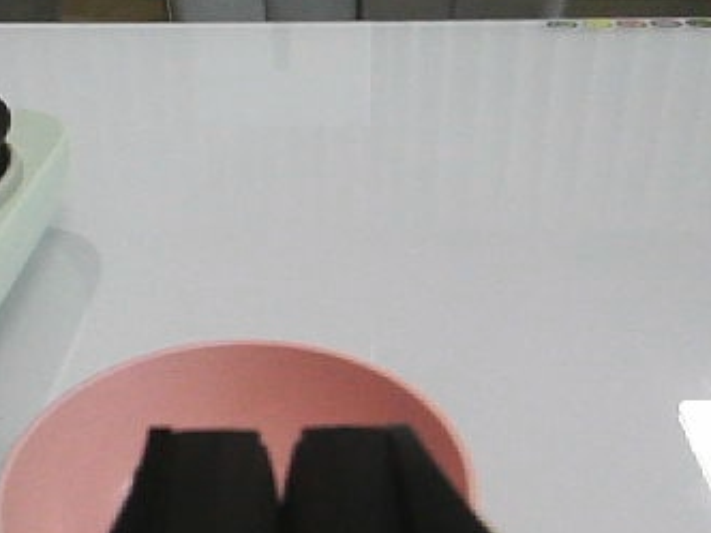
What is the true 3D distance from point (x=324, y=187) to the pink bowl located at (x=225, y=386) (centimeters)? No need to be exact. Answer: 26 cm
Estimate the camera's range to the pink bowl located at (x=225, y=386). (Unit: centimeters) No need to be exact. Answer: 36 cm
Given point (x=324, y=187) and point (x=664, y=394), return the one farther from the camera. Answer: point (x=324, y=187)
